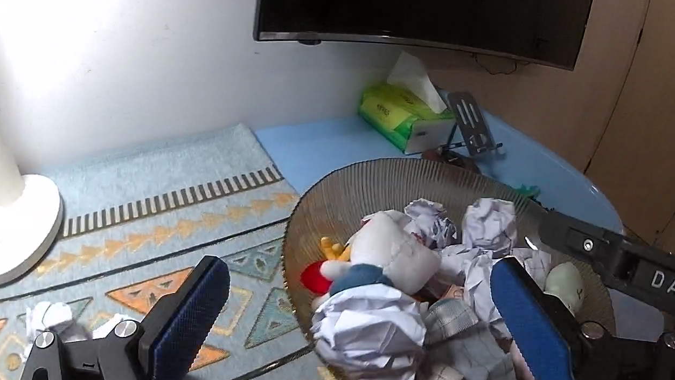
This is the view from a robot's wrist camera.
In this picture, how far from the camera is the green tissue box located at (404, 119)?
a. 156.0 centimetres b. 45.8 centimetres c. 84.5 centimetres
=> b
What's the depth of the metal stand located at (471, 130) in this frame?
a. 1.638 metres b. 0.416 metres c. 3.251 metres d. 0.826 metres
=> b
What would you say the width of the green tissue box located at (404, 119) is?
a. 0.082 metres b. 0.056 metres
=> a
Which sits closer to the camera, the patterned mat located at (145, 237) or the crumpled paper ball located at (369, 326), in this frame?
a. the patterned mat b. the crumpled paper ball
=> b
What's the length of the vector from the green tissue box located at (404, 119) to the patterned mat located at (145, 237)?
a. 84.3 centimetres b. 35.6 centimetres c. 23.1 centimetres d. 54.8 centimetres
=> b
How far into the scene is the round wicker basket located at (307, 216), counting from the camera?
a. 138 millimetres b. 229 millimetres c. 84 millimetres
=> b
